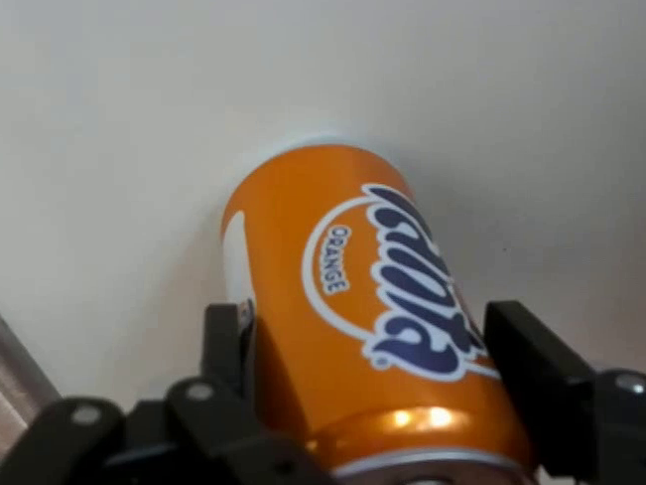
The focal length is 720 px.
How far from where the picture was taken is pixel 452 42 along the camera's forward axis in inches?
7.86

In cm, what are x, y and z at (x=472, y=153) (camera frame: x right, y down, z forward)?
(4.4, -2.6, 22.3)

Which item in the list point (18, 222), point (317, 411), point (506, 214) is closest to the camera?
point (317, 411)

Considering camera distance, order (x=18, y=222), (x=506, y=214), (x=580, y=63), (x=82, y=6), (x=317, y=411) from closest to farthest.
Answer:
1. (x=317, y=411)
2. (x=82, y=6)
3. (x=18, y=222)
4. (x=580, y=63)
5. (x=506, y=214)

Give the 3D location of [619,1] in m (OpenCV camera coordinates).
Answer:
(0.078, -0.064, 0.207)

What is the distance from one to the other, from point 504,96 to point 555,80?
1.5 centimetres

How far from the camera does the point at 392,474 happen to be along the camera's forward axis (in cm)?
12.5

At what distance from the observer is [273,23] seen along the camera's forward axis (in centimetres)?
18.2

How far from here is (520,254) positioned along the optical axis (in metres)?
0.255

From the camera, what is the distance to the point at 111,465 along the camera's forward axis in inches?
4.26

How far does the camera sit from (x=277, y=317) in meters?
0.155

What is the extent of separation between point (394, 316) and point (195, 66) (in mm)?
84

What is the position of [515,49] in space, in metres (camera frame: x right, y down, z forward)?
(0.051, -0.052, 0.206)

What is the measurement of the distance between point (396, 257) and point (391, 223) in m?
0.013

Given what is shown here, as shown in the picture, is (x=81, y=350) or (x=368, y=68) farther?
(x=81, y=350)

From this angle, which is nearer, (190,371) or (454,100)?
(454,100)

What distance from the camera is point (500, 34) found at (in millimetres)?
202

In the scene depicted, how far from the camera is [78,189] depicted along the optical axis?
194 millimetres

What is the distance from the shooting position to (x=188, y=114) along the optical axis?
19.0cm

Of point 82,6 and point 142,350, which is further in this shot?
point 142,350

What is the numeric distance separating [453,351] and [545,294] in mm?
138

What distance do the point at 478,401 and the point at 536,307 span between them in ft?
0.477

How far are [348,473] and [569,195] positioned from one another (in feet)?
0.492
